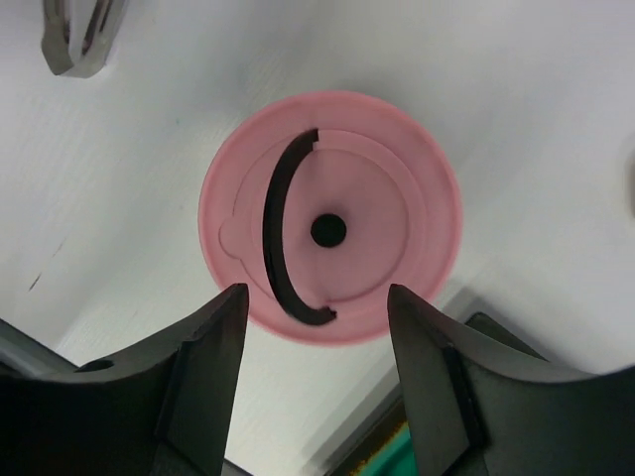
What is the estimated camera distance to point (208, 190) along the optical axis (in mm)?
175

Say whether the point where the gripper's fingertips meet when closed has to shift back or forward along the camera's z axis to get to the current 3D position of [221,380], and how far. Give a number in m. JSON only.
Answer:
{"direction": "back", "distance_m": 0.039}

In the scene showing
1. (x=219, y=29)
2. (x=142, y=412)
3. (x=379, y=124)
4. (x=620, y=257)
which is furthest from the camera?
(x=620, y=257)

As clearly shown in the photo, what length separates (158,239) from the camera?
0.852 feet

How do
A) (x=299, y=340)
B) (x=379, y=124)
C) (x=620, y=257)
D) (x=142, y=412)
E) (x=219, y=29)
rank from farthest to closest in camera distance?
(x=620, y=257)
(x=219, y=29)
(x=299, y=340)
(x=379, y=124)
(x=142, y=412)

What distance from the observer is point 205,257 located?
18.5cm

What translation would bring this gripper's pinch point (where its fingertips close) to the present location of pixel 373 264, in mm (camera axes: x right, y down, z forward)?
(26, -9, 34)

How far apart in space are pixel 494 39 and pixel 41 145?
28.3 cm

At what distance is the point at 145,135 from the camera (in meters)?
0.24

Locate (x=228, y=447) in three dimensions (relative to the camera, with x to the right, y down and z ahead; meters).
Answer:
(-0.074, 0.164, 0.307)

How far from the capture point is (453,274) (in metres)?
0.26

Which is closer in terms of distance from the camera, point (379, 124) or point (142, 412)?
point (142, 412)

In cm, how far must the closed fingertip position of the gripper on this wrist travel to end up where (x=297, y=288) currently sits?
3.9

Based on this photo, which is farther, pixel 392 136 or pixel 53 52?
pixel 53 52

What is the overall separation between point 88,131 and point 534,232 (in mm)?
292

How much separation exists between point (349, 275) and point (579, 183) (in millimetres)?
169

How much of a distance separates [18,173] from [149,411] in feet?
0.85

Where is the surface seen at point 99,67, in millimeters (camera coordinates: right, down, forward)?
(-132, -104, 229)

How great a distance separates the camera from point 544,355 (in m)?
0.28

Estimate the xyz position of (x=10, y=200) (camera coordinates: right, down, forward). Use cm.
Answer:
(-20.6, -2.7, 25.4)

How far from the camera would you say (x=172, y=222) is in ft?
0.84

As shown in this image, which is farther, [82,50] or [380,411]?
[380,411]

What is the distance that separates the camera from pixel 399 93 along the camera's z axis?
0.23 m

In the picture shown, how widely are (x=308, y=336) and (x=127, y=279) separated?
0.492 ft

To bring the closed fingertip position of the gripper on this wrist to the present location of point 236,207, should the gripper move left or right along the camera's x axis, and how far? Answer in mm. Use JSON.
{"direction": "left", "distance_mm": 37}

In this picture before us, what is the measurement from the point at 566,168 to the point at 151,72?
26.0cm

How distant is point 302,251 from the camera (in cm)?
18.3
